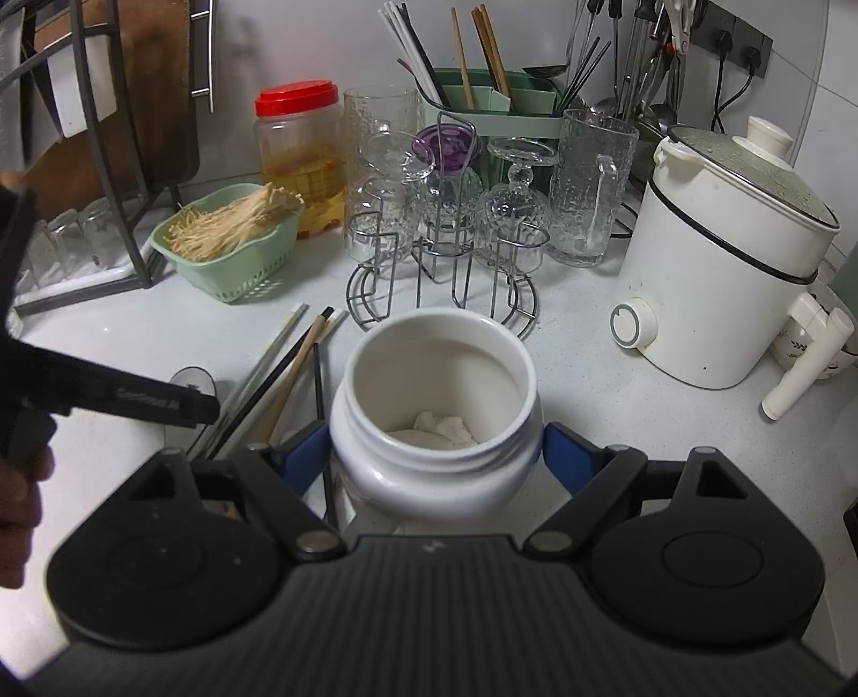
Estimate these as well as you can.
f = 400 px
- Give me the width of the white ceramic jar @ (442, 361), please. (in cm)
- 6.9 centimetres
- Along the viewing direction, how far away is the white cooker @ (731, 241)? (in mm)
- 203 millimetres
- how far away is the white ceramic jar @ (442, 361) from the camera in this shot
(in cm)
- 15.7 centimetres
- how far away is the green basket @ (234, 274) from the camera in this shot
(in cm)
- 31.0 centimetres
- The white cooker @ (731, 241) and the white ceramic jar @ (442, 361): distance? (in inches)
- 8.2 inches
